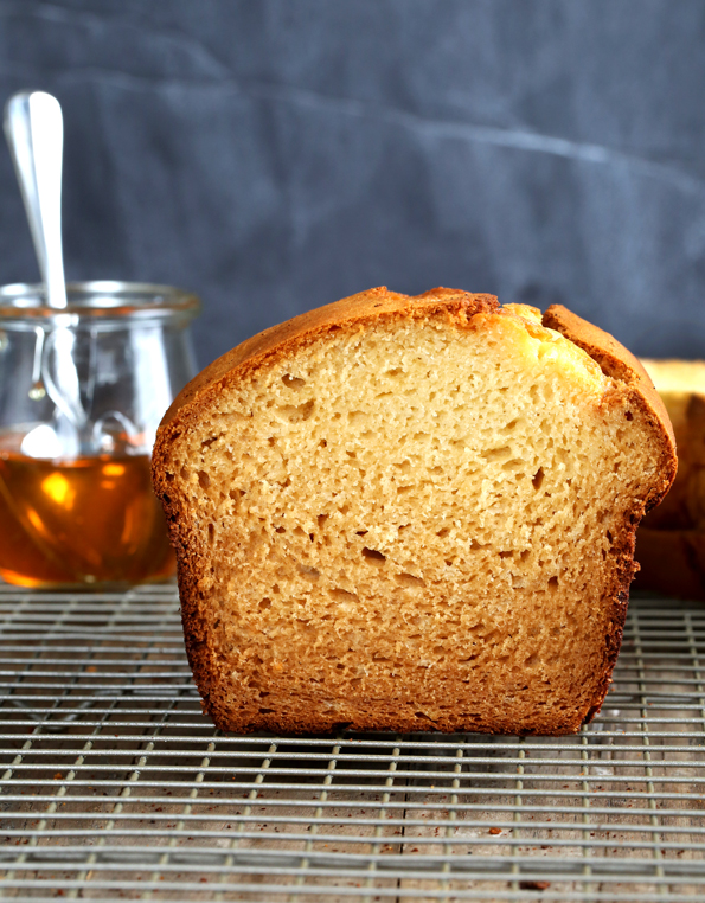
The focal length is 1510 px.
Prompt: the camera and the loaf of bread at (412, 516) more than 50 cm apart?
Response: No

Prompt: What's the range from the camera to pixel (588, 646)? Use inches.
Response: 13.7

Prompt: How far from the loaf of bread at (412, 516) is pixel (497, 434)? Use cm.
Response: 2.7

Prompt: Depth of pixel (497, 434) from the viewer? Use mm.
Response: 335

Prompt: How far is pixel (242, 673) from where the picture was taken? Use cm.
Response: 35.0

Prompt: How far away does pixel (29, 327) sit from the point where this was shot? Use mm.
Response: 426

